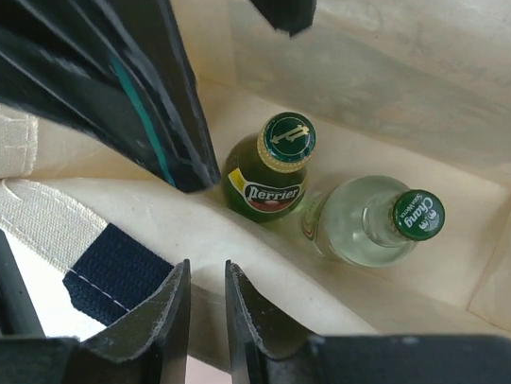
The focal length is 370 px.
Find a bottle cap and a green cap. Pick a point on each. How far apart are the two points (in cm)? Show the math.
Bottle cap: pixel (287, 136), depth ≈ 17.6 cm
Green cap: pixel (417, 212), depth ≈ 19.1 cm
Offset across the image ≈ 7.9 cm
Depth offset = 19.1 - 17.6 = 1.5 cm
Straight-line distance = √(offset across the image² + depth offset²) = √(7.9² + 1.5²) = 8.0 cm
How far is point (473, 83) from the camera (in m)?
0.208
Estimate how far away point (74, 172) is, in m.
0.168
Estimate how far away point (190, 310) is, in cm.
14.5
